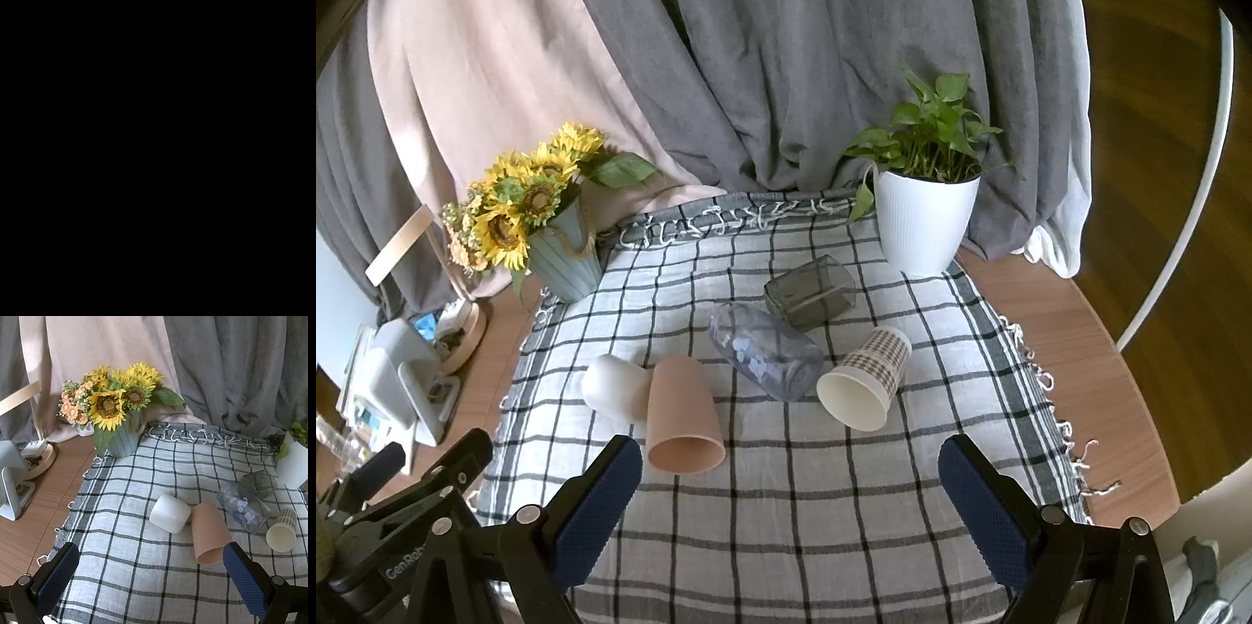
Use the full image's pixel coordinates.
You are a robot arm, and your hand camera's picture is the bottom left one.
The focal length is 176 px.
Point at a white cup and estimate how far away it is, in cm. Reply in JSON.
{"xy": [170, 513], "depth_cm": 31.6}
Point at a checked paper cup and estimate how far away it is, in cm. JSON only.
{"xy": [282, 532], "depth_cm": 28.0}
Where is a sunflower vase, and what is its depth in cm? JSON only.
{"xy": [121, 439], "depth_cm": 46.2}
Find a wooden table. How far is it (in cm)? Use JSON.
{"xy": [39, 516], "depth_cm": 39.1}
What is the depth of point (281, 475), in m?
0.433
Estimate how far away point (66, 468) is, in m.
0.513
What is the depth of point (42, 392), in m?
0.486
